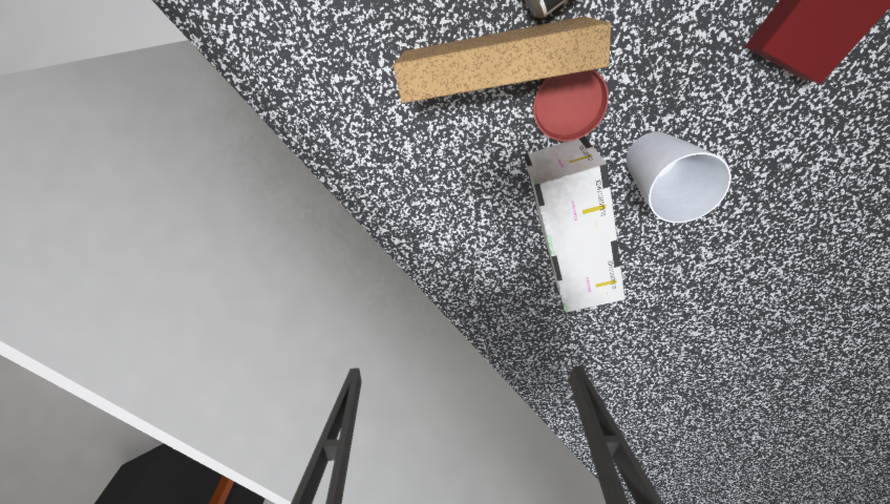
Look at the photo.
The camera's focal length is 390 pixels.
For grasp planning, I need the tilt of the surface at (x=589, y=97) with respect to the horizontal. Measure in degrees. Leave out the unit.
0
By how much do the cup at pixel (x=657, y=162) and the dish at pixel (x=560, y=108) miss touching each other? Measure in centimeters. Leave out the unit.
4.7
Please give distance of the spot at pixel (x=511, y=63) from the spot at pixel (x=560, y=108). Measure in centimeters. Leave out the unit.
10.9
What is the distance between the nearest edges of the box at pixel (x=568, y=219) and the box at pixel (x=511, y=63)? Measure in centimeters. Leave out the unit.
7.8
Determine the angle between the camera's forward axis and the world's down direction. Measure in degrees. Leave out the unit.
34
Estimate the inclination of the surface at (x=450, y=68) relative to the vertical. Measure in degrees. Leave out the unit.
90
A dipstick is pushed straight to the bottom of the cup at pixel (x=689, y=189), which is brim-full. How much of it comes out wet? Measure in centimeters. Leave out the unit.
7.7
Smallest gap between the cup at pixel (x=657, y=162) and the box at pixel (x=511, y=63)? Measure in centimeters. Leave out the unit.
9.8
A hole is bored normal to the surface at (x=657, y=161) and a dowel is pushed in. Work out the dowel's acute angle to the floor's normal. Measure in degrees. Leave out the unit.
85
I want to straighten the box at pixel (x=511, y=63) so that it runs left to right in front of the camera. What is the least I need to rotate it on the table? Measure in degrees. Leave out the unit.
10
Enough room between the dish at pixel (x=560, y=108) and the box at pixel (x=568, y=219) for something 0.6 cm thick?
No
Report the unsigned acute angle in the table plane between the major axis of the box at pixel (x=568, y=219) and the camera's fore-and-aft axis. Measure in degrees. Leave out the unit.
23
